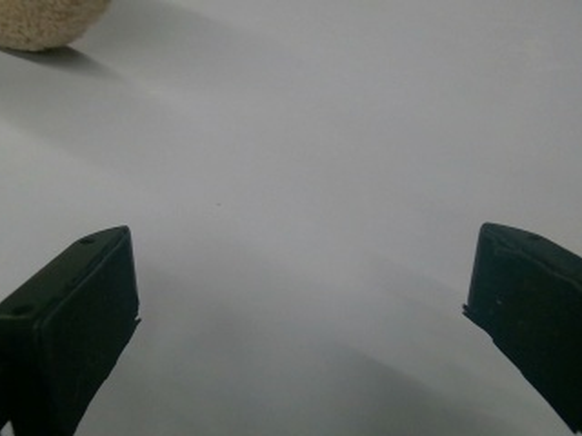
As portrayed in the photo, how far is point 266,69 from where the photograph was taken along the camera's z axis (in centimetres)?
21.1

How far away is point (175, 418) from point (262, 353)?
3.0 cm

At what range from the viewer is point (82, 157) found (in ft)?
0.491

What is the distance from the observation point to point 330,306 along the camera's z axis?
133mm

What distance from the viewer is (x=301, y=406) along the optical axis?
0.111 m

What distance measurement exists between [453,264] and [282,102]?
0.355ft

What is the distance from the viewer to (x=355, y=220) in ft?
0.517

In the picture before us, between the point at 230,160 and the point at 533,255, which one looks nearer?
the point at 533,255

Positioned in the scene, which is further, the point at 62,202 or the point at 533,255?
the point at 62,202

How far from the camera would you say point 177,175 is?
154 millimetres

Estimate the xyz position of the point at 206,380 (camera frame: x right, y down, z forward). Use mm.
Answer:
(-24, 46, 110)

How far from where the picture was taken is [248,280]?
0.132 meters

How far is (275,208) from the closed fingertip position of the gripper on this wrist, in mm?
43

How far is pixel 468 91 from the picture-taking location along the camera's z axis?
236mm

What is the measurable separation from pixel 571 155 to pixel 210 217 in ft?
0.642

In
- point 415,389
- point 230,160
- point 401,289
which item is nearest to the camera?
point 415,389

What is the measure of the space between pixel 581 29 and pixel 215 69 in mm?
313

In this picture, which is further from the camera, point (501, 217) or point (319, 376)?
point (501, 217)

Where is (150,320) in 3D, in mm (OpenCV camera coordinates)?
(-43, 31, 117)

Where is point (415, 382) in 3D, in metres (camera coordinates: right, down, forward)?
(0.038, 0.050, 0.123)

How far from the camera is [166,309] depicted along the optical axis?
12.0 centimetres

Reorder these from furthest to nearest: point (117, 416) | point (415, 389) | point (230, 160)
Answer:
1. point (230, 160)
2. point (415, 389)
3. point (117, 416)

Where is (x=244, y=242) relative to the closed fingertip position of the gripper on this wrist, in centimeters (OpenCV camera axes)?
(-1.9, 0.2, 2.8)

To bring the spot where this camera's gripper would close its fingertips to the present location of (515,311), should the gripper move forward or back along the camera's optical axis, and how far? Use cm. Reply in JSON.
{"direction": "back", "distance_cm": 3.2}

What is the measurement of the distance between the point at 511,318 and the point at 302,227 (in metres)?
0.082

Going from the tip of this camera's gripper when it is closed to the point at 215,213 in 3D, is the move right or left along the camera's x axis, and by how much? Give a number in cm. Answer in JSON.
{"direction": "left", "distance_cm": 3.1}

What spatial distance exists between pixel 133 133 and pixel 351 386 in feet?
0.420
